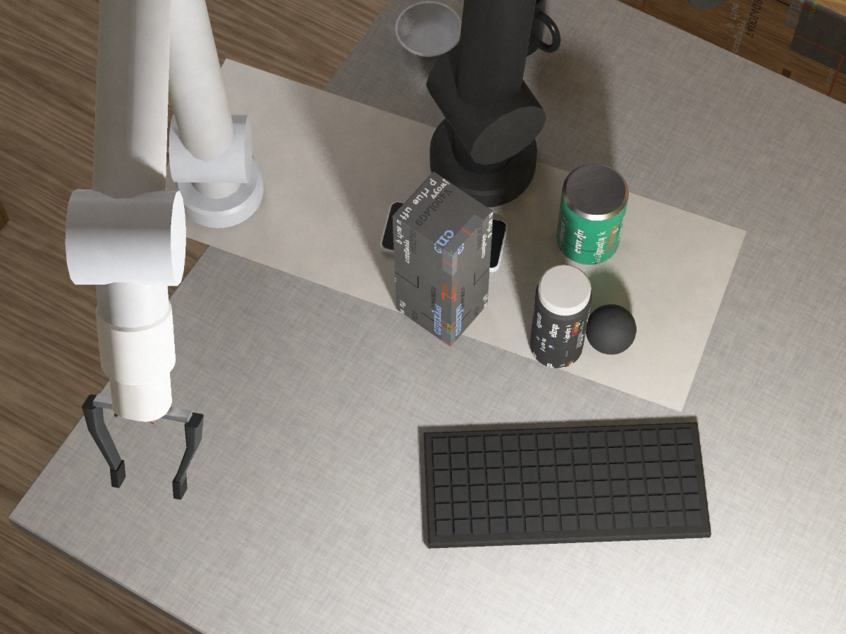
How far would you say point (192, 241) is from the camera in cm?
303.1

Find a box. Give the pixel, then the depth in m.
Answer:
(442,258), 1.732 m

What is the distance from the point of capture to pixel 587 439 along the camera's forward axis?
183.4cm

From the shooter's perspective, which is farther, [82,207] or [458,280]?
[458,280]

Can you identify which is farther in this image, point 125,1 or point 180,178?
point 180,178

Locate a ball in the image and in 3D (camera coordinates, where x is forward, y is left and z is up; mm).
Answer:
(610,329), at (1850, -207, -14)

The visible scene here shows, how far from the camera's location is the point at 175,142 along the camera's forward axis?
1.872 m

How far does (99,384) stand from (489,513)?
1279mm

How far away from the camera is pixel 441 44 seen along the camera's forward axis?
208.7cm

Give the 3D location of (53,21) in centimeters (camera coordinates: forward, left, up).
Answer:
(325.6, 71.5, 57.3)

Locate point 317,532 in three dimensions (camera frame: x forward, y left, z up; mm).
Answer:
(1801, 113, -232)

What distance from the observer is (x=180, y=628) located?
8.876ft

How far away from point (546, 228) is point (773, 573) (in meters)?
0.479

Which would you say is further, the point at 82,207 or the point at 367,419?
the point at 367,419

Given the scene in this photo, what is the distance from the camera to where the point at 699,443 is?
1.832 m

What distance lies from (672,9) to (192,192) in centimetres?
81.8

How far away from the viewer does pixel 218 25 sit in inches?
127.93

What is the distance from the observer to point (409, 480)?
182.8 cm

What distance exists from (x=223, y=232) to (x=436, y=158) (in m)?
0.264
